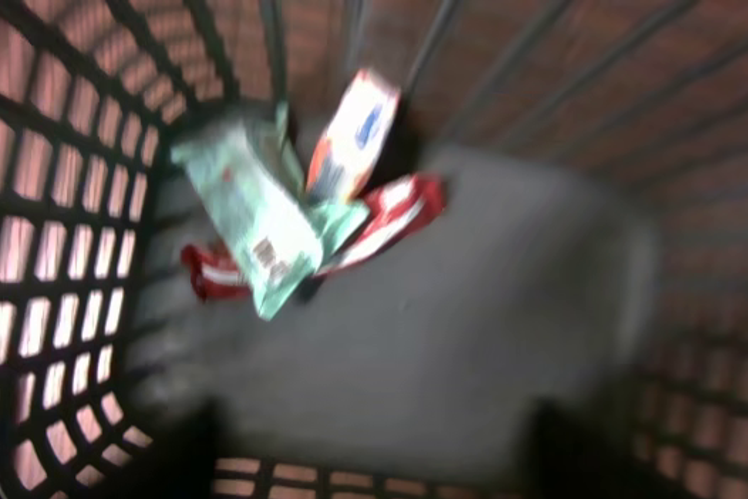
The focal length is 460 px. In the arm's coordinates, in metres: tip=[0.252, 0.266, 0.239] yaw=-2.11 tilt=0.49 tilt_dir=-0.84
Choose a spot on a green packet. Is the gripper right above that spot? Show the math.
Green packet: pixel (282, 235)
Spot straight below the gripper: (323, 308)
Offset right in the image ≈ -0.026 m
Offset up in the image ≈ 0.047 m
Image right, in the arm's axes = (cos(yaw), sin(yaw)) = (cos(-2.11), sin(-2.11)) = (-0.513, -0.858)
Image up, in the arm's axes = (-sin(yaw), cos(yaw)) = (0.858, -0.513)
Move = offset right * image right + offset up * image up = -0.026 * (-0.513, -0.858) + 0.047 * (0.858, -0.513) = (0.054, -0.002) m
Goal = tip + move = (0.252, 0.266) + (0.054, -0.002) = (0.306, 0.264) m
Length of the move = sqrt(0.054^2 + (-0.002)^2) = 0.054 m
Lined up (within 0.02 m)? 0.054 >= 0.02, so no
